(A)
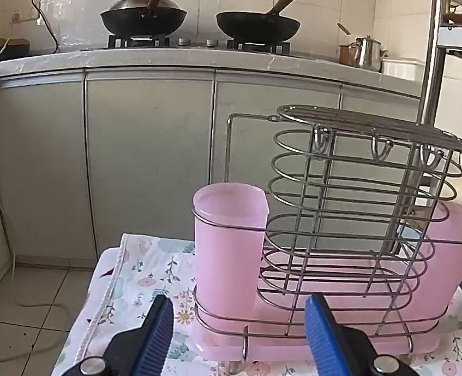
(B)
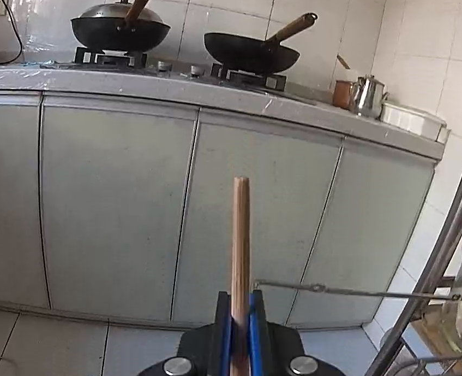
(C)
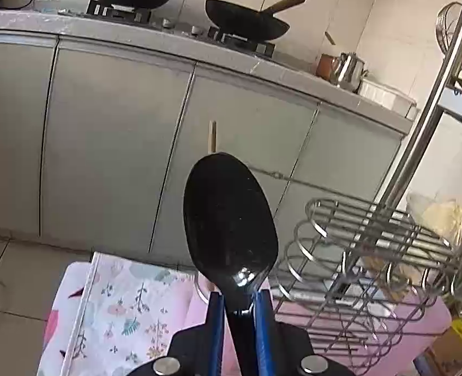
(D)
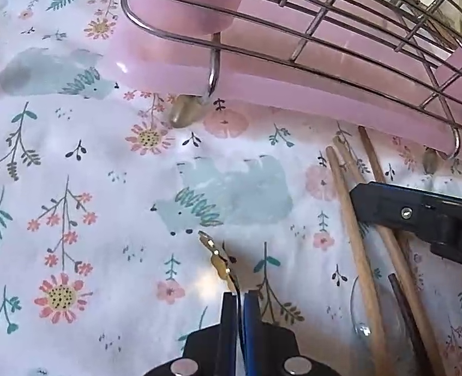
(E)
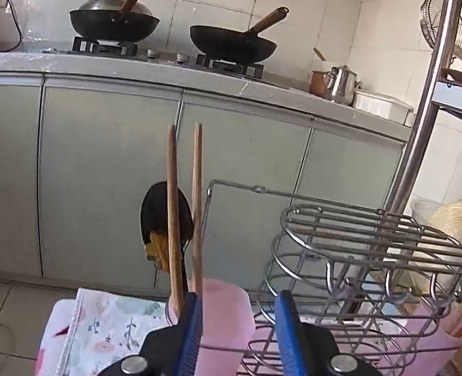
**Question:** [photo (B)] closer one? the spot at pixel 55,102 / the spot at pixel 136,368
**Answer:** The spot at pixel 55,102

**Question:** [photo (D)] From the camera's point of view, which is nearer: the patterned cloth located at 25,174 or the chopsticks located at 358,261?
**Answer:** The patterned cloth

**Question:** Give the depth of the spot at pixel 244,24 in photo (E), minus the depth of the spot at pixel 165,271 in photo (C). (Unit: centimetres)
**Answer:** 92.9 centimetres

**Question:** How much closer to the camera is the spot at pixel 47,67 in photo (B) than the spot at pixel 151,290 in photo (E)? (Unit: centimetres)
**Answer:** 37.0 centimetres

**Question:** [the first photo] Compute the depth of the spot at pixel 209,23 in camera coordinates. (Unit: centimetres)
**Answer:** 139.6 centimetres

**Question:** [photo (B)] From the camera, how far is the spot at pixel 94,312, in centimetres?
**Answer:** 94.2 centimetres

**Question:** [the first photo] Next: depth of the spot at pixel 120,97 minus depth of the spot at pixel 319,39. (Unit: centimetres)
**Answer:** -50.8 centimetres

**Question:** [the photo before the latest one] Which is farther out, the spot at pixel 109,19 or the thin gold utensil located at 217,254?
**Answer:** The spot at pixel 109,19

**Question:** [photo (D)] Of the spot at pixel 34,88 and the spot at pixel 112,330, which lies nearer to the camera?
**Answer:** The spot at pixel 112,330

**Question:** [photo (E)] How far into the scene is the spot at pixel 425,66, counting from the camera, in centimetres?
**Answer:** 100.0 centimetres

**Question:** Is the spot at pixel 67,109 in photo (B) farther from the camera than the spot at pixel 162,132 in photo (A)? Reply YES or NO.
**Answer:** NO

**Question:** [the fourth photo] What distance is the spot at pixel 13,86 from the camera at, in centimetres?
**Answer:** 14.4 centimetres

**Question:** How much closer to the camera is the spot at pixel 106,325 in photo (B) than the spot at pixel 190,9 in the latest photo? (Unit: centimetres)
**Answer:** 31.1 centimetres

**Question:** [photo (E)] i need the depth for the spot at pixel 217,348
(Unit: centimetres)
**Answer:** 19.2 centimetres

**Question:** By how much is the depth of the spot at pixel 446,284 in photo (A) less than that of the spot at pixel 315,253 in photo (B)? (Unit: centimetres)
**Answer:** 71.8 centimetres

